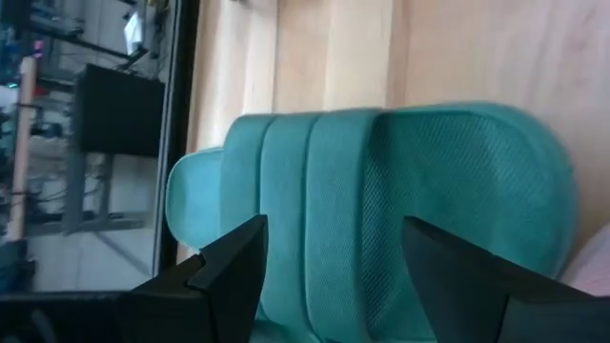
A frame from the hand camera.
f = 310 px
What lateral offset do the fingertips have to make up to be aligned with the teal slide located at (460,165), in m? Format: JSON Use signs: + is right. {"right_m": 0.045}
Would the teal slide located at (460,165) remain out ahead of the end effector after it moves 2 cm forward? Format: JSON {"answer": false}
